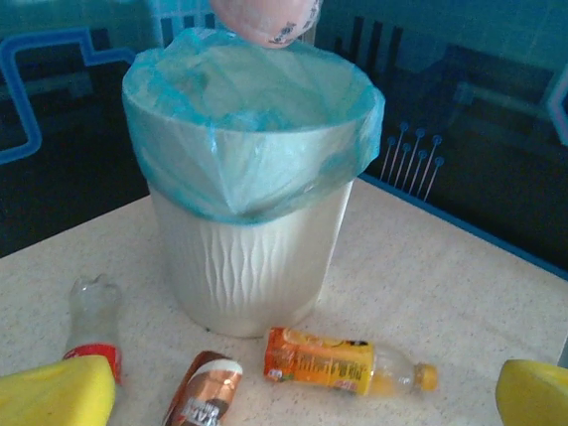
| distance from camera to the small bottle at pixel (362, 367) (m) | 0.43 |
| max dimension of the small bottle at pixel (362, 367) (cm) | 20 |
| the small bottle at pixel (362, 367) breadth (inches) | 2 |
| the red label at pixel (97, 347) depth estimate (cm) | 41 |
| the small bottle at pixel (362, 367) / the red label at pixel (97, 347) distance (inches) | 11 |
